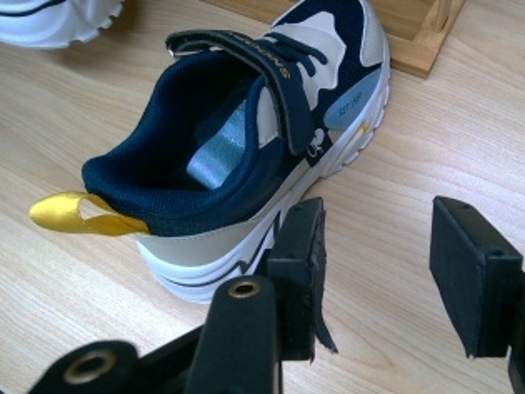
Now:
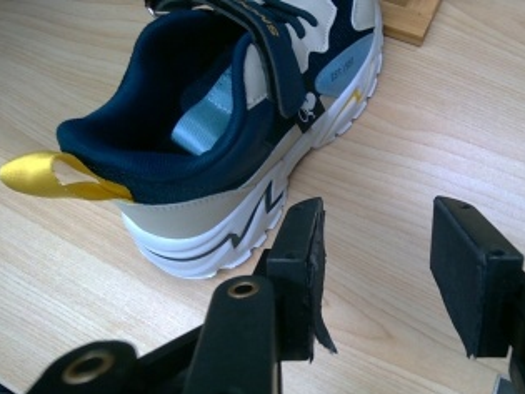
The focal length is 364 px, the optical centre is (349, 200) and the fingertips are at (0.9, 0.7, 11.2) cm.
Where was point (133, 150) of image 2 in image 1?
[151, 189]
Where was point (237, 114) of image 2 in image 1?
[249, 153]
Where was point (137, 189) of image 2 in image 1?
[154, 224]
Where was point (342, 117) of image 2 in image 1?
[349, 148]
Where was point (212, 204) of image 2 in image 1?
[223, 235]
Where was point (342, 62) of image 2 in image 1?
[350, 97]
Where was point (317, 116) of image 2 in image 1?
[325, 150]
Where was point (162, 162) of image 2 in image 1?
[178, 200]
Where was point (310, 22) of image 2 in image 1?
[321, 60]
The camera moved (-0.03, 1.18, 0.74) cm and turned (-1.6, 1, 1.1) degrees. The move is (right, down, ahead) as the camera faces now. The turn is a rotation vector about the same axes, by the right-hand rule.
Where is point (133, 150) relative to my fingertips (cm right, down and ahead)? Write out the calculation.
In image 1: (151, 189)
Lens distortion: small
With the camera's turn undone = (151, 189) rotated by (1.6, -1, -1.1) degrees = (142, 183)
Disparity in y = 183 − 150 = 33 px
Pixels from centre = 183 − 200 = -17 px
Depth = (focal length × move down − pixels from centre × move ahead) ÷ disparity = (364 × 1.18 − (-17) × 0.74) ÷ 33 = (429.52 − (-12.58)) ÷ 33 = 442.1 ÷ 33 = 13.4 cm
Right of the camera = (x − centre x) × depth ÷ focal length = (133 − 349) × 13.4 ÷ 364 = -8.0 cm
Down from the camera = (y − centre y) × depth ÷ focal length = (150 − 200) × 13.4 ÷ 364 = -1.8 cm
From the fingertips = (right, down, depth) − fingertips = (-8.0, -1.8, 13.4) − (0.9, 0.7, 11.2) = (-8.9, -2.5, 2.2) cm
Would the fingertips close on that exact spot? no
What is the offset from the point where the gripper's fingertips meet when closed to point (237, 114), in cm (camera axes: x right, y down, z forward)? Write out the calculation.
In image 1: (249, 153)
Lens distortion: small
With the camera's turn undone = (249, 153) rotated by (1.6, -1, -1.1) degrees = (241, 144)
Disparity in y = 144 − 114 = 30 px
Pixels from centre = 144 − 200 = -56 px
Depth = (focal length × move down − pixels from centre × move ahead) ÷ disparity = (364 × 1.18 − (-56) × 0.74) ÷ 30 = (429.52 − (-41.44)) ÷ 30 = 470.96 ÷ 30 = 15.7 cm
Right of the camera = (x − centre x) × depth ÷ focal length = (237 − 349) × 15.7 ÷ 364 = -4.8 cm
Down from the camera = (y − centre y) × depth ÷ focal length = (114 − 200) × 15.7 ÷ 364 = -3.7 cm
From the fingertips = (right, down, depth) − fingertips = (-4.8, -3.7, 15.7) − (0.9, 0.7, 11.2) = (-5.7, -4.4, 4.5) cm
Would the fingertips close on that exact spot? no
